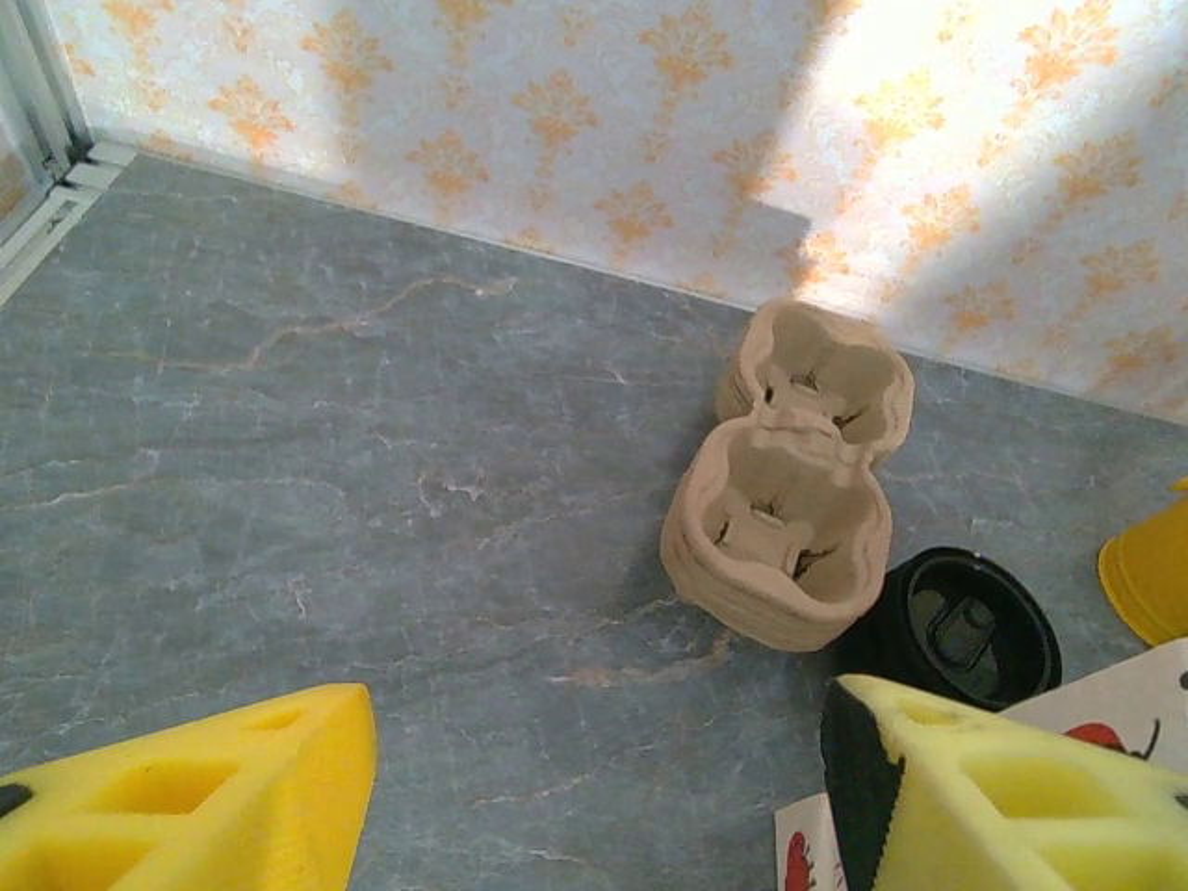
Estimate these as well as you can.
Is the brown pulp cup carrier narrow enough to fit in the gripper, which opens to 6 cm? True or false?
False
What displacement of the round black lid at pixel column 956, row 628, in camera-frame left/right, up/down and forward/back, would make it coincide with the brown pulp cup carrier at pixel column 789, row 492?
8.2 cm to the left; 7.0 cm up; 2.1 cm forward
